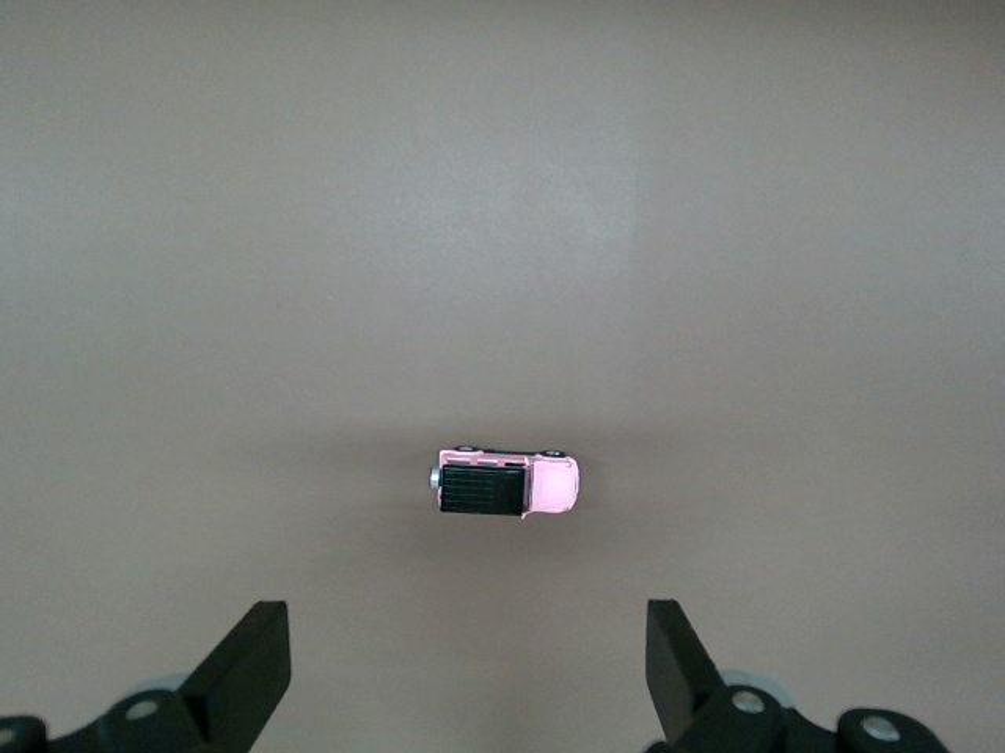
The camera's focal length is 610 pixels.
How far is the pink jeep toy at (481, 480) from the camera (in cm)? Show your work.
True size ≈ 12.8 cm
Edges: (430, 478), (576, 485)
Size in the image = √((576 - 430)² + (485 - 478)²) = 146 px
Depth = focal length × true size / size in the image = 610 × 12.8 / 146 = 53.5 cm
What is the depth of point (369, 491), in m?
0.569
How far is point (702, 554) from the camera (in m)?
0.579
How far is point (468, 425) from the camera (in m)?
0.563
